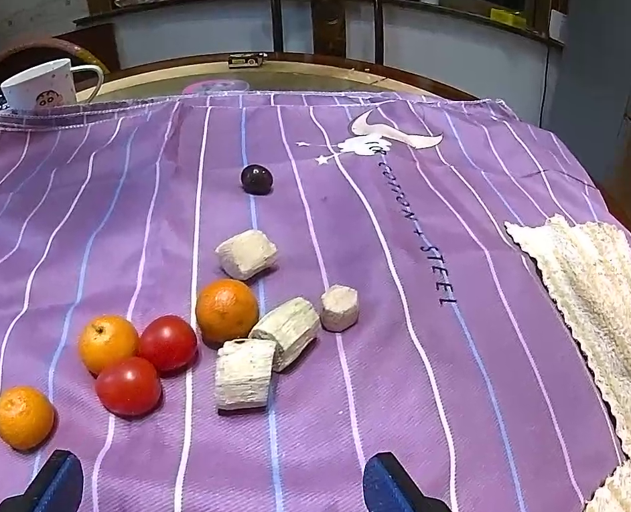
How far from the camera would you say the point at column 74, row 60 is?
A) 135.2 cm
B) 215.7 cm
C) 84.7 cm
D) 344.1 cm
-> A) 135.2 cm
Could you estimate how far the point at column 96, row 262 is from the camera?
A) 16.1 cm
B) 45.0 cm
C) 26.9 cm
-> C) 26.9 cm
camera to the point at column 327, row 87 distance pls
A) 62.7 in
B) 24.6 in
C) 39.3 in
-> B) 24.6 in
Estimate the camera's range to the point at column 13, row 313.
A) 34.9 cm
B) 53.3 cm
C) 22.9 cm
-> C) 22.9 cm
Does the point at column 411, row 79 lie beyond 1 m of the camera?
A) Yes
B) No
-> B) No
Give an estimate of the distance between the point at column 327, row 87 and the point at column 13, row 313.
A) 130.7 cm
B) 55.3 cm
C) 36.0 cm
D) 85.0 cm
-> B) 55.3 cm
